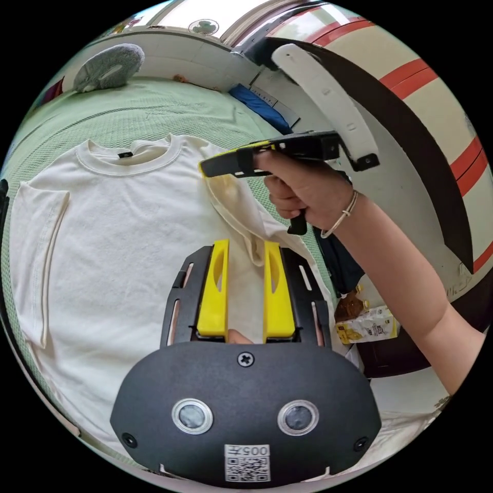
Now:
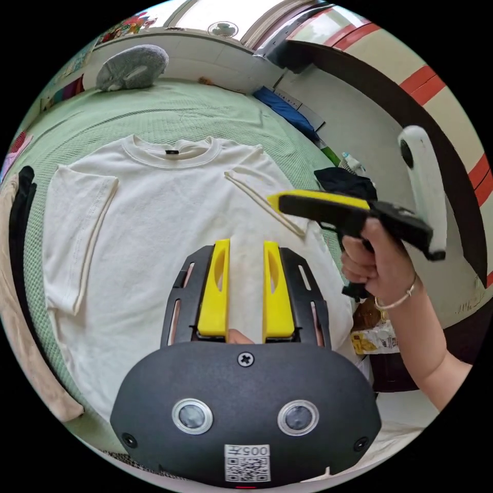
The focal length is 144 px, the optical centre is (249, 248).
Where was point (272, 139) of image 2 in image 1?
[243, 134]
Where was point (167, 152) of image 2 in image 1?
[120, 155]
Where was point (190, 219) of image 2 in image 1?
[142, 234]
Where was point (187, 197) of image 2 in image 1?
[139, 207]
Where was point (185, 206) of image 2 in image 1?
[136, 219]
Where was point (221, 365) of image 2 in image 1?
on the gripper
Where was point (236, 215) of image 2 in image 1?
[196, 224]
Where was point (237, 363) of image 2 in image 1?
on the gripper
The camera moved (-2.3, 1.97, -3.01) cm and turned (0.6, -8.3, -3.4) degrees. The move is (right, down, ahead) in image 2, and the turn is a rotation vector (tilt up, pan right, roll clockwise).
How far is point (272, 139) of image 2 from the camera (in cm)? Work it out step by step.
In image 1: (243, 134)
Lens distortion: too large to triangulate
Depth ≈ 46.4 cm
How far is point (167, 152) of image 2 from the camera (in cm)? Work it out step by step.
In image 1: (120, 155)
Lens distortion: too large to triangulate
Depth ≈ 20.5 cm
